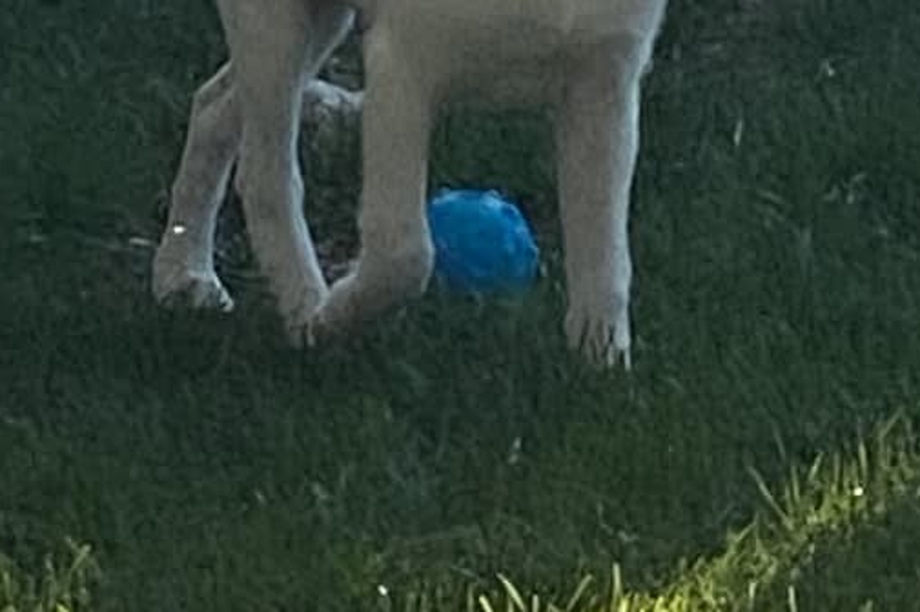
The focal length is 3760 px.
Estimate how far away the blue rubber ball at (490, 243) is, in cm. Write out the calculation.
Edges: (432, 242), (536, 242)
True span ~ 15.0 cm
Span in pixels = 536 - 432 = 104 px
Distance from the camera = focal length * true span / span in pixels = 3760 * 15.0 / 104 = 542.3 cm
